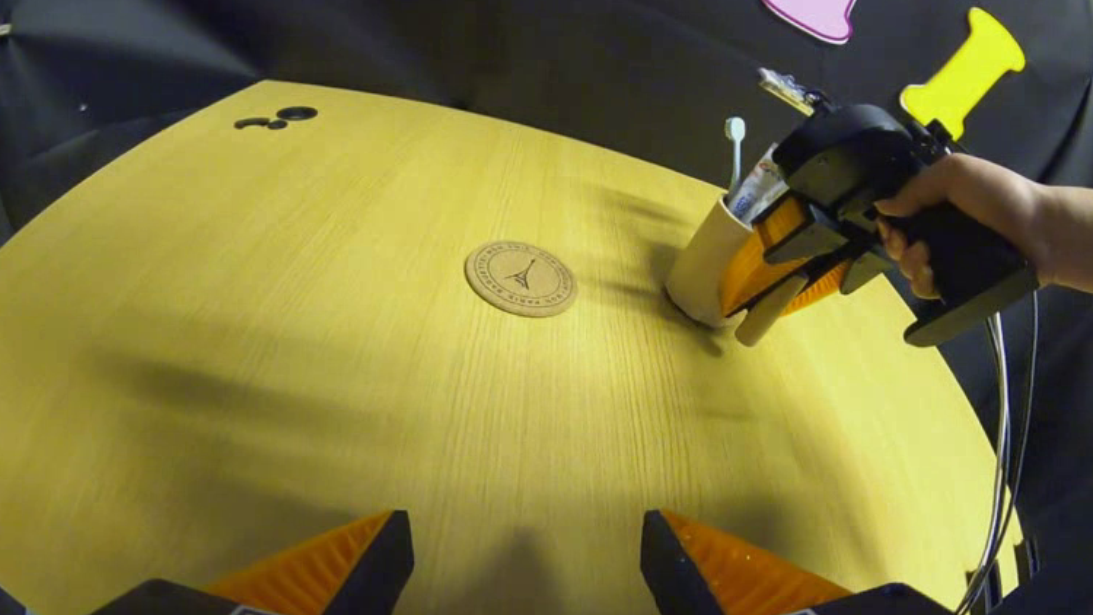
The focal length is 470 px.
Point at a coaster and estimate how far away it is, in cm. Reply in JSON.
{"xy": [520, 279], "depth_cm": 36.0}
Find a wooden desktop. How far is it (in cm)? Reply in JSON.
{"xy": [258, 363], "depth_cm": 23.3}
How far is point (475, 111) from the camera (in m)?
0.608
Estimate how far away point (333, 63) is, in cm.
52.9
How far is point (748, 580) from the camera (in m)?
0.095
